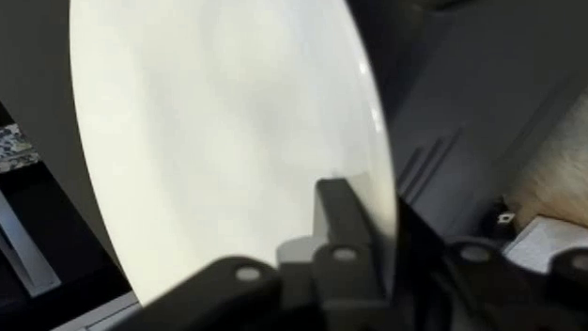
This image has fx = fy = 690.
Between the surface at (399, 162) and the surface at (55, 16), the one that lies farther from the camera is the surface at (55, 16).
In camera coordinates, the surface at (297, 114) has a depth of 17.5 centimetres.
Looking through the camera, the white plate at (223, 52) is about 19.2 centimetres away.
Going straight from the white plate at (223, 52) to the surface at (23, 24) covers 15.9 centimetres.
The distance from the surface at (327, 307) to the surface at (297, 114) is 7.7 centimetres.
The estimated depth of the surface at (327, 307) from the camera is 10.6 centimetres.
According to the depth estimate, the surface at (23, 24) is 30.8 centimetres from the camera.
